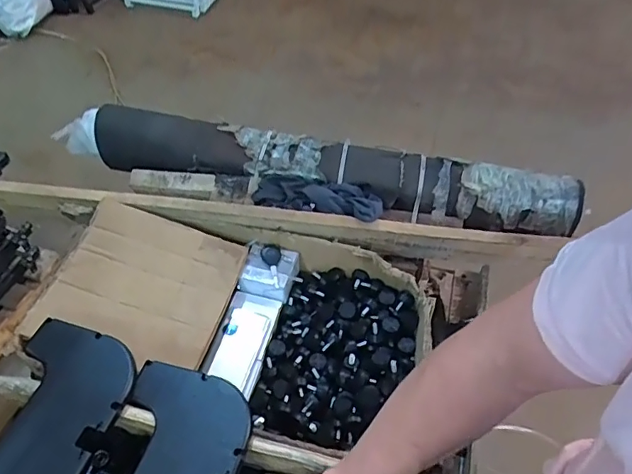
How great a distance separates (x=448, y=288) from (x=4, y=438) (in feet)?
2.58

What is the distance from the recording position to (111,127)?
101.8 centimetres

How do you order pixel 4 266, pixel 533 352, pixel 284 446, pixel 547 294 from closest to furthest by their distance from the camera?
pixel 547 294
pixel 533 352
pixel 284 446
pixel 4 266

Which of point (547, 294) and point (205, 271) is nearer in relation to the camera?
point (547, 294)

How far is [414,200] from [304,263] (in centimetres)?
22.8

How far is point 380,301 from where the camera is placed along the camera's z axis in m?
0.82

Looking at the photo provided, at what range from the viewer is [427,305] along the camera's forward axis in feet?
2.48

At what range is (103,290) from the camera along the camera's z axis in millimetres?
781

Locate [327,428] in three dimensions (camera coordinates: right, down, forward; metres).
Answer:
(0.016, 0.270, 0.705)

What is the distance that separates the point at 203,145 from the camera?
0.97 meters

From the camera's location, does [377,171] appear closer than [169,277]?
No

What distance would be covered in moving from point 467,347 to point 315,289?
45.9 cm

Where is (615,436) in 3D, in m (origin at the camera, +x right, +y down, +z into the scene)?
(0.187, 0.125, 0.312)

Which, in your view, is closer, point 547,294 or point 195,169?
point 547,294

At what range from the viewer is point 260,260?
846 mm

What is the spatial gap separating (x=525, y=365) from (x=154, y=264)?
597 mm

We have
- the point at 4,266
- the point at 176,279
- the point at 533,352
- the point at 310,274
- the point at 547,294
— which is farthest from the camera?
the point at 4,266

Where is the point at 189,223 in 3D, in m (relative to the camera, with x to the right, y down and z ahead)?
(-0.220, -0.024, 0.869)

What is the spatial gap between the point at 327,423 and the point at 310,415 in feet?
0.09

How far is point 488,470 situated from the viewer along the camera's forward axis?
119.0cm

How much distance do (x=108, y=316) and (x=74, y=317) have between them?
0.158 ft

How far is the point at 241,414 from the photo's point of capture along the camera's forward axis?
600 millimetres

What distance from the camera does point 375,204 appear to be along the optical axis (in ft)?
2.83
